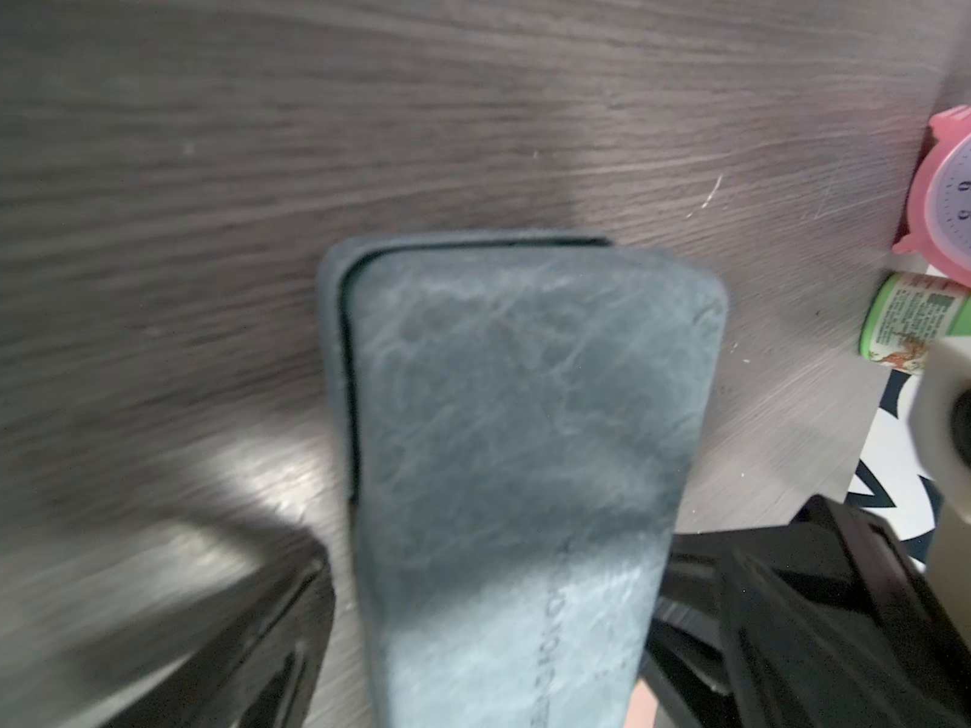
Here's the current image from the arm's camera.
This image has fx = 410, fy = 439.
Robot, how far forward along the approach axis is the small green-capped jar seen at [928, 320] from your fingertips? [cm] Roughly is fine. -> 18 centimetres
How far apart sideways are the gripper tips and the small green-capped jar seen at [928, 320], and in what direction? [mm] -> 263 millimetres right
